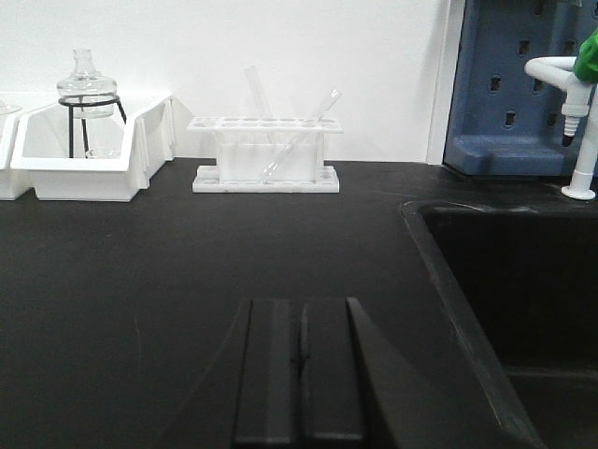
- In this picture, how far from the camera is the surface at column 261, row 346? Tell me briefly.
- It's roughly 93 mm from the lens.
- what depth is the surface at column 308, row 210 at
Tell me briefly.
- The depth is 644 mm.
- The surface at column 466, row 226 — depth? Tell me briefly.
- About 658 mm from the camera.
- From the camera, how far is the surface at column 24, row 139? Tell me briefly.
- That's 623 mm.
